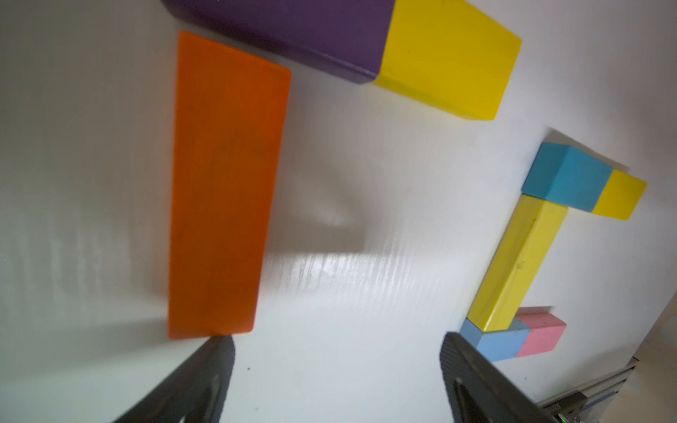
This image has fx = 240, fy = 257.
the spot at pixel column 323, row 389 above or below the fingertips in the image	Below.
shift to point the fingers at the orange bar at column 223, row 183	Left by 1.4 inches, then up by 2.5 inches.
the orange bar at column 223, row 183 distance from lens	2.9 inches.
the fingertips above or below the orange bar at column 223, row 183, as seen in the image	Below.
